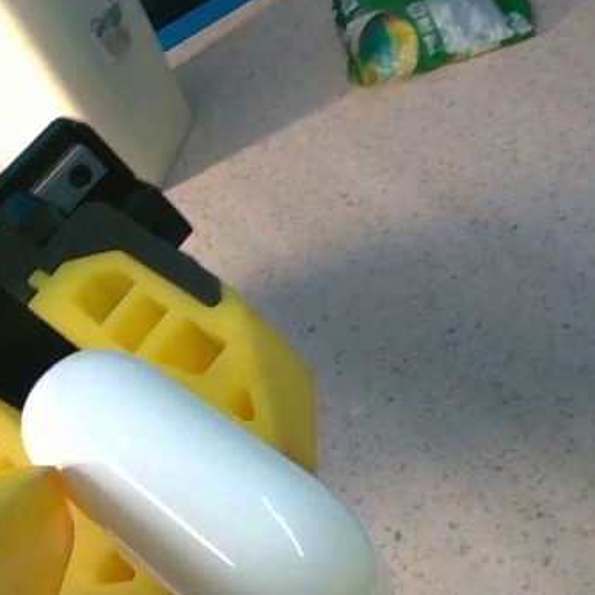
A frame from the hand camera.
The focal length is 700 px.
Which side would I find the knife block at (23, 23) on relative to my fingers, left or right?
left

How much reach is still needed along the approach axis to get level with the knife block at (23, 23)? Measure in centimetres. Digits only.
37

